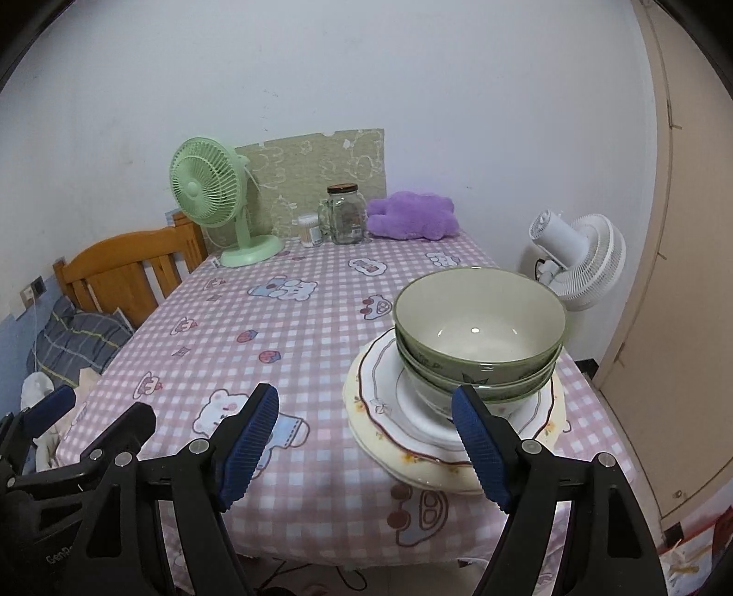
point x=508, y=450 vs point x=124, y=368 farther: Point x=124, y=368
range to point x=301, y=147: 0.659 metres
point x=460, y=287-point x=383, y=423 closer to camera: Point x=383, y=423
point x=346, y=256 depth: 0.621 metres
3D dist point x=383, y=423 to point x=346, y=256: 0.465 metres
